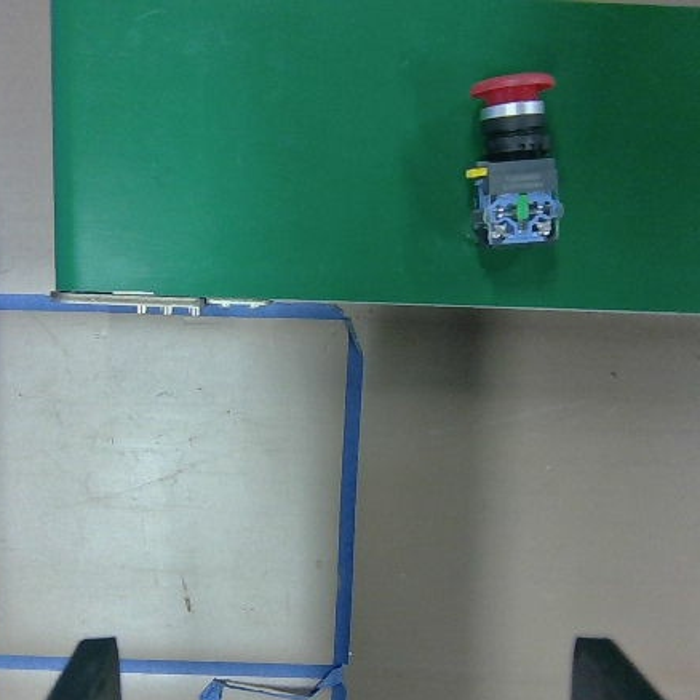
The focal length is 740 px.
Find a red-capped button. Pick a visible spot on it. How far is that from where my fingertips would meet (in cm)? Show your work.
Where the fingertips would meet: at (352, 652), depth ~ 16.0 cm
Red-capped button: at (509, 88), depth ~ 35.4 cm
Forward = object depth - fingertip depth = 35.4 - 16.0 = 19.4 cm
Right of the fingertips ~ 9.0 cm
Down from the fingertips ~ -20.0 cm
Total distance = sqrt(forward**2 + right**2 + down**2) = sqrt(19.4**2 + 9.0**2 + (-20.0)**2) = 29.3 cm
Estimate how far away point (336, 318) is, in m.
0.453
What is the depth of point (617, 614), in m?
0.486
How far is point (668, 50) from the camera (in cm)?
36.4
